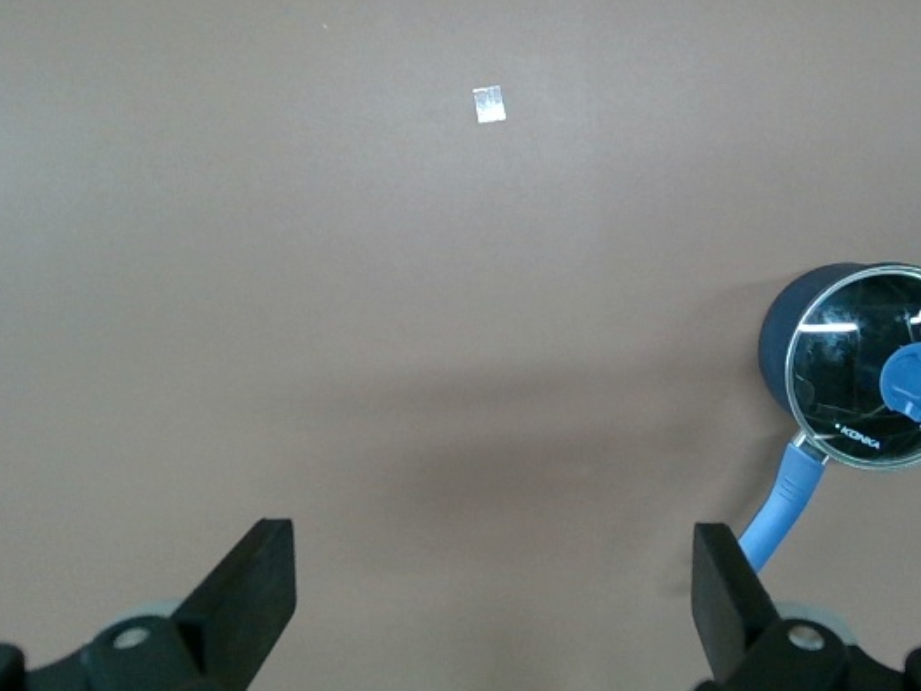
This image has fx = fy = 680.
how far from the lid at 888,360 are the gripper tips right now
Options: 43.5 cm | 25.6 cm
43.5 cm
